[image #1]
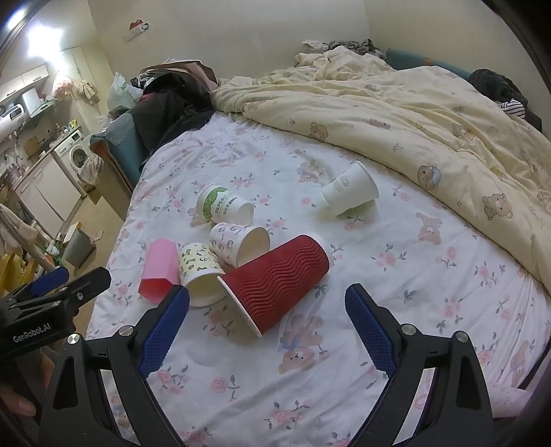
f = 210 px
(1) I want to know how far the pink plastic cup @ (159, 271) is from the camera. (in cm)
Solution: 27 centimetres
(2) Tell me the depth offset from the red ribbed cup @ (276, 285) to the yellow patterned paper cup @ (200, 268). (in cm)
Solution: 4 centimetres
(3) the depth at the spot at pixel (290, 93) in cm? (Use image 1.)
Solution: 61 centimetres
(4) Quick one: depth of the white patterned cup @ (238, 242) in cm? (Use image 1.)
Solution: 27 centimetres
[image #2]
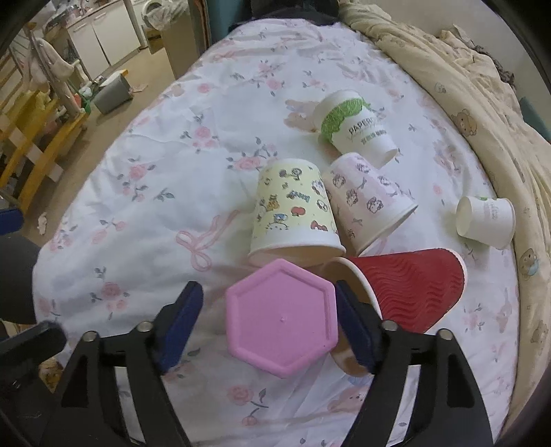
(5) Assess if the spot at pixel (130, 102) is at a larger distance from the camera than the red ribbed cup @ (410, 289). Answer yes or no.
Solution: Yes
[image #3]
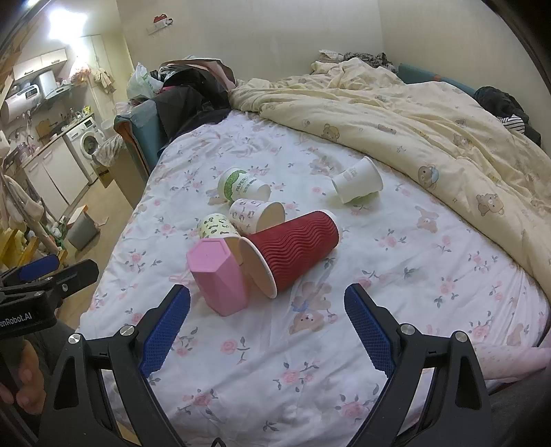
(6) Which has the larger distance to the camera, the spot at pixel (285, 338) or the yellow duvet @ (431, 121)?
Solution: The yellow duvet @ (431, 121)
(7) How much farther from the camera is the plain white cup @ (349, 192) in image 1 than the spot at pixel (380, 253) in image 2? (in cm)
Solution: 12 centimetres
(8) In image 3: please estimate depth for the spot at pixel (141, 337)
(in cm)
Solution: 7 centimetres
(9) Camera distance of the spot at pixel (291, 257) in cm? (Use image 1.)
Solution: 24 centimetres
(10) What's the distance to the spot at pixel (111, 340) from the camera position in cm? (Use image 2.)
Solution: 6 centimetres
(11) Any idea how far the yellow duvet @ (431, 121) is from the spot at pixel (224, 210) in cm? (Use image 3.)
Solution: 67 centimetres
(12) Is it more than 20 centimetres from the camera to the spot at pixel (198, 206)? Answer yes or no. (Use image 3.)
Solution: Yes
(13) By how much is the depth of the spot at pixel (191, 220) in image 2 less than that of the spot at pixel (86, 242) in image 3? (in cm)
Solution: 98 centimetres
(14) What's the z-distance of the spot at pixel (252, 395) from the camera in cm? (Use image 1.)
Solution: 19 centimetres
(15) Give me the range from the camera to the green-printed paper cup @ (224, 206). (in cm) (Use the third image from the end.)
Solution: 34 centimetres
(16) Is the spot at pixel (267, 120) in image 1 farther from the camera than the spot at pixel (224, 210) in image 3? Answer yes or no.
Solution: Yes
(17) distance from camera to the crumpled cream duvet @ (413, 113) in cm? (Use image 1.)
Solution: 42 centimetres
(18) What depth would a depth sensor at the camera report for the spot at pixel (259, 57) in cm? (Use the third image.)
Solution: 118 centimetres
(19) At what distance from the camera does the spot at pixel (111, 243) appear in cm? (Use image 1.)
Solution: 120 centimetres
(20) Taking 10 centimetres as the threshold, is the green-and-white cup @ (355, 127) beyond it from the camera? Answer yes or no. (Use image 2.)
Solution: Yes
